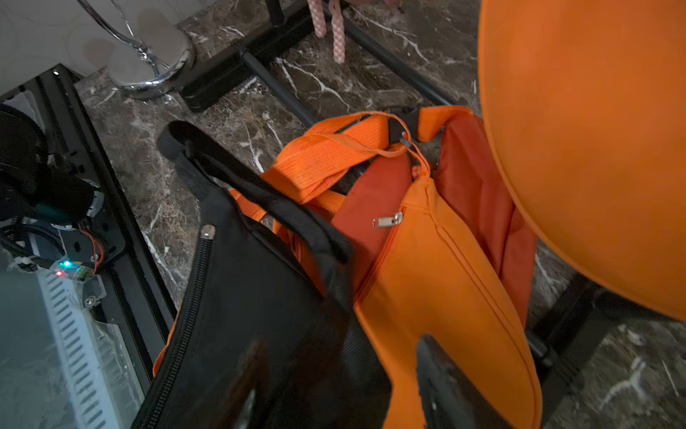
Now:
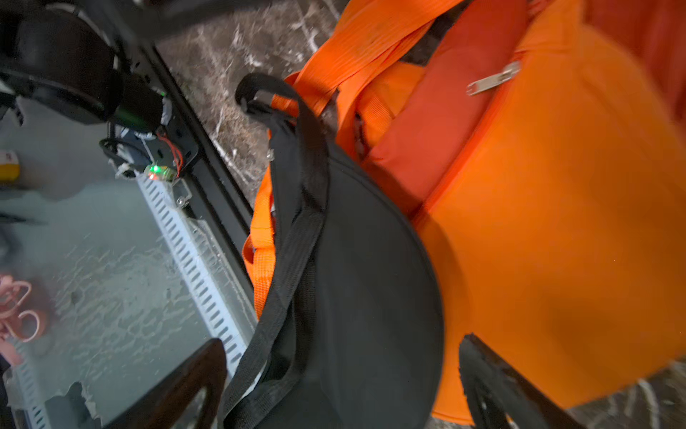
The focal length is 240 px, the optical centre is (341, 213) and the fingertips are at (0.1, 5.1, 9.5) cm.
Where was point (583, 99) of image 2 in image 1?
[441, 249]
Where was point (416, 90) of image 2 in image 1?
[338, 215]
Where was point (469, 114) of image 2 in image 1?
[375, 242]
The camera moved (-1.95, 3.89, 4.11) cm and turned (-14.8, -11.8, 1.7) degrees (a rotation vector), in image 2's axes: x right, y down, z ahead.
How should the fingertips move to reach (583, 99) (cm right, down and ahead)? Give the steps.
Same point in image 1: (441, 249)
Lens distortion: small, but non-square pixels can throw off triangulation
Estimated depth ≈ 14.7 cm
Right of the camera ≈ 14.9 cm
Down from the camera ≈ -6.5 cm
Offset = (right, down, depth) - fingertips = (14.9, -6.5, 14.7) - (0.1, 5.1, 9.5) = (14.8, -11.6, 5.2) cm
Between the fingers? no
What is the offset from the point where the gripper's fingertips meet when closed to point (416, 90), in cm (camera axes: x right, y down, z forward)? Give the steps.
Same point in image 1: (338, 215)
Lens distortion: small, but non-square pixels can throw off triangulation
Estimated depth ≈ 20.9 cm
Right of the camera ≈ 6.5 cm
Down from the camera ≈ -10.0 cm
Offset = (right, down, depth) - fingertips = (6.5, -10.0, 20.9) - (0.1, 5.1, 9.5) = (6.4, -15.1, 11.4) cm
Between the fingers? no
